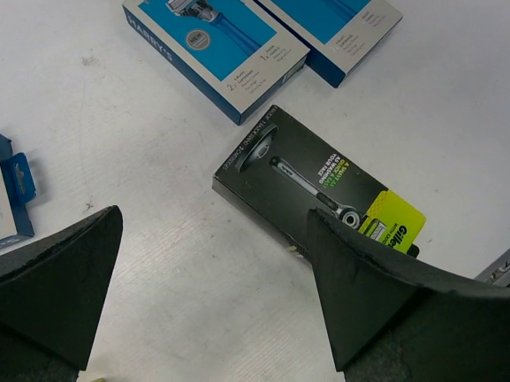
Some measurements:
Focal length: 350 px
Is my end effector aligned on the light blue razor pack seen at (224, 42) inside 4 centimeters? Reply YES or NO.
NO.
If the end effector travels 40 centimeters straight along where it's pointed, does it stop short of the light blue razor pack seen at (224, 42)? Reply YES or NO.
NO.
